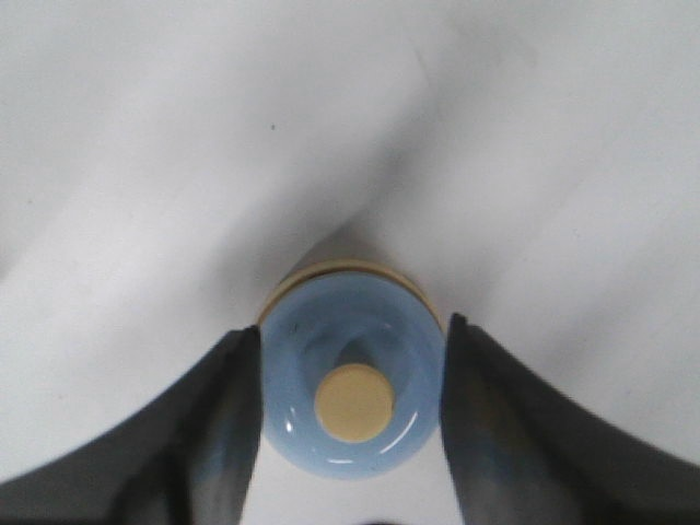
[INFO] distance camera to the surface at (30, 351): 0.17 metres
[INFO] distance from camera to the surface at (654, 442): 0.18 metres
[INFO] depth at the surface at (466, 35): 0.16 metres
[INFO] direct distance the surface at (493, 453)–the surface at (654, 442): 0.12 metres
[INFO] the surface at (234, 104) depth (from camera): 0.16 metres
